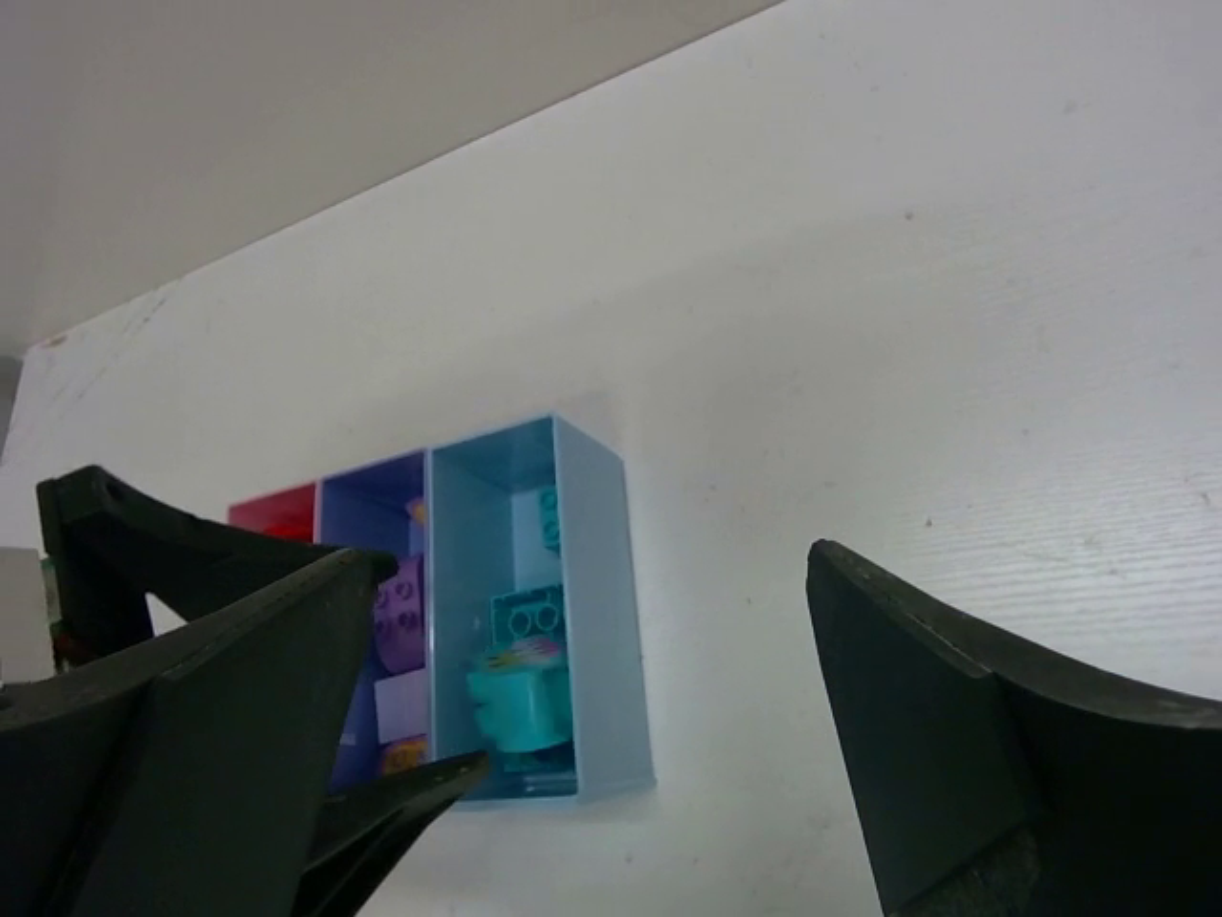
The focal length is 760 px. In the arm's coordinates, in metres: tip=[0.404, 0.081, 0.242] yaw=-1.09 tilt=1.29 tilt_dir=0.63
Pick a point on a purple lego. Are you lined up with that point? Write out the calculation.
Purple lego: at (401, 597)
Where the gripper would land if it went straight down: (832, 671)
Error right in the picture: about -0.205 m
Error up in the picture: about 0.045 m
Picture right, in the arm's axes = (cos(yaw), sin(yaw)) = (cos(-1.09), sin(-1.09)) = (0.462, -0.887)
Picture up, in the arm's axes = (-sin(yaw), cos(yaw)) = (0.887, 0.462)
Move = error right * picture right + error up * picture up = -0.205 * (0.462, -0.887) + 0.045 * (0.887, 0.462) = (-0.055, 0.203) m
New position = tip + move = (0.404, 0.081) + (-0.055, 0.203) = (0.349, 0.284) m
Distance to move = sqrt((-0.055)^2 + 0.203^2) = 0.210 m
Lined up (within 0.02 m)? 0.210 >= 0.02, so no
